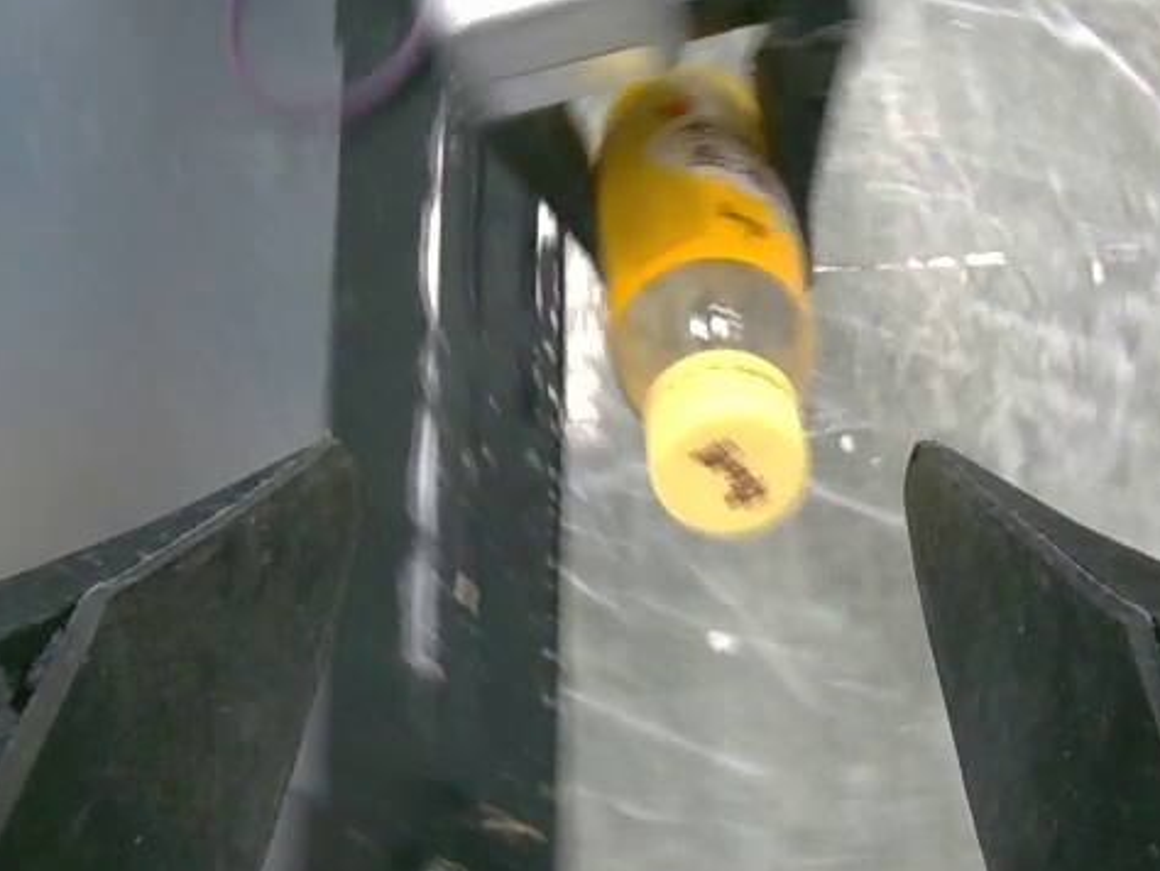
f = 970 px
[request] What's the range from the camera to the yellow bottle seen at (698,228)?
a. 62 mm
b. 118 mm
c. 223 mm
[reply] c
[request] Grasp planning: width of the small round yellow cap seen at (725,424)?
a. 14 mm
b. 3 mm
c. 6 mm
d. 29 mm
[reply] d
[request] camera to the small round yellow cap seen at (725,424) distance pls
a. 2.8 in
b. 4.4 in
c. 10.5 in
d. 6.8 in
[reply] d
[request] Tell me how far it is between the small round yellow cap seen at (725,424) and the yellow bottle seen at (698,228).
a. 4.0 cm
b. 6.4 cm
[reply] b
